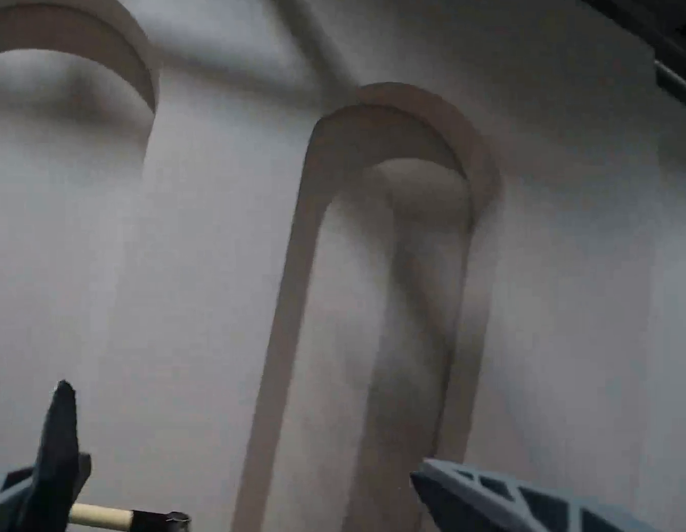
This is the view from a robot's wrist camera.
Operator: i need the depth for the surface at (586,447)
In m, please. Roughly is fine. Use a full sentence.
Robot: From the viewpoint of this photo, the surface at (586,447) is 2.01 m away.
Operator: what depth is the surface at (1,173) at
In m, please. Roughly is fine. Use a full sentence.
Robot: The depth of the surface at (1,173) is 1.45 m.
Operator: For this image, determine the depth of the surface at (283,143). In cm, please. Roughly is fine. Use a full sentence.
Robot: The estimated depth of the surface at (283,143) from the camera is 166 cm.
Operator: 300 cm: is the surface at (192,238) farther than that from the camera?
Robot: no
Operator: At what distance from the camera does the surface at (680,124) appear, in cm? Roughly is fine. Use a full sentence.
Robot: Measured from the camera, the surface at (680,124) is 296 cm away.
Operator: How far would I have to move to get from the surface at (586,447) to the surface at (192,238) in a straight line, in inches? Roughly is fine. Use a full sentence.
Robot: The surface at (586,447) and the surface at (192,238) are 69 in apart.
